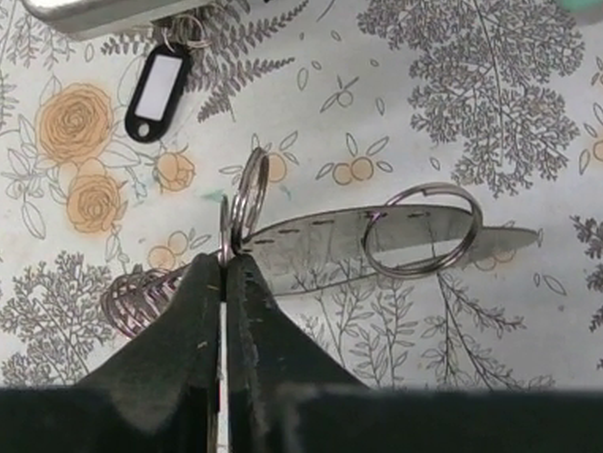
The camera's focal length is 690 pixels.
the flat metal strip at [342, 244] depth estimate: 273 millimeters.
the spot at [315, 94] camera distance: 291 millimeters.
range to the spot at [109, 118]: 306 millimeters.
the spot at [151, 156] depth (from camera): 299 millimeters.
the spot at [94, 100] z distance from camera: 310 millimeters.
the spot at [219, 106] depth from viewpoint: 298 millimeters.
